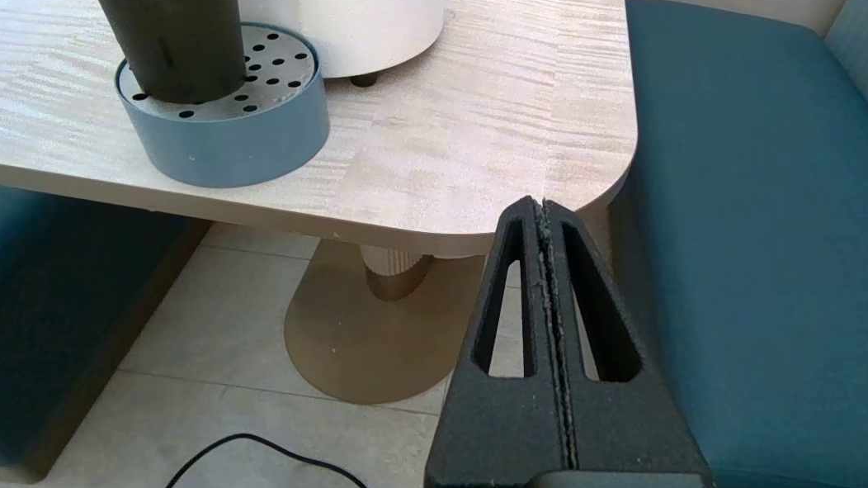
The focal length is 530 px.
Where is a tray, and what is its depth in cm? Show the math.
Position in the image: (230, 140)
Opposite edges: (140, 139), (323, 80)
Size in the image = √((323 − 140)² + (139 − 80)²) = 192 px
Actual size ≈ 11.4 cm
Distance from the camera = focal length × actual size / size in the image = 530 × 11.4 / 192 = 31.5 cm
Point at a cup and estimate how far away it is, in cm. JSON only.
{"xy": [166, 15], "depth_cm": 27.2}
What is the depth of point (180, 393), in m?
0.990
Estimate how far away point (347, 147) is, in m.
0.369
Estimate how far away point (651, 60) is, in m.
1.116
